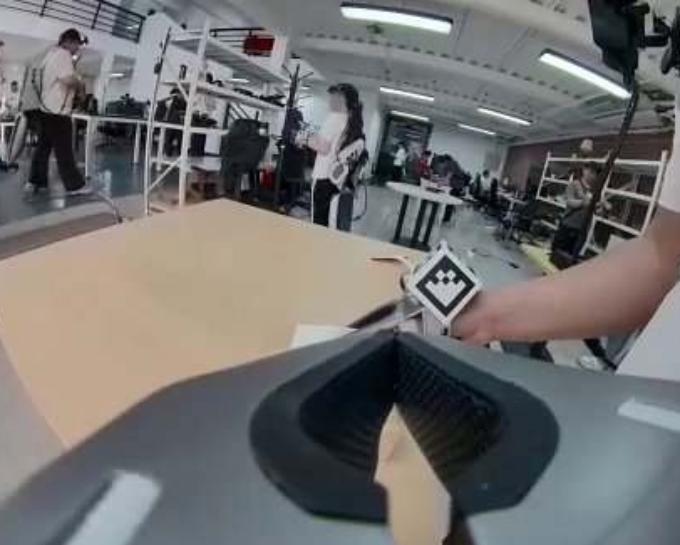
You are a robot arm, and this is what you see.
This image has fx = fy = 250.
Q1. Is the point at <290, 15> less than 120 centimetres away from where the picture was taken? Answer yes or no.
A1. No.

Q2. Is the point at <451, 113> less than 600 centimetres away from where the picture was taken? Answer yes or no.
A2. Yes.

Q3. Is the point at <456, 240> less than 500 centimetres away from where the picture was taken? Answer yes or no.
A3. Yes.

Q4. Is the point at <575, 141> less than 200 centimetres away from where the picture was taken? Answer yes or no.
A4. No.

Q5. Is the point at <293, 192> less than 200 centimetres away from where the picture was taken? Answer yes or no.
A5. No.

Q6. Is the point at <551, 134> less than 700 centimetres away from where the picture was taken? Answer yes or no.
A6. Yes.

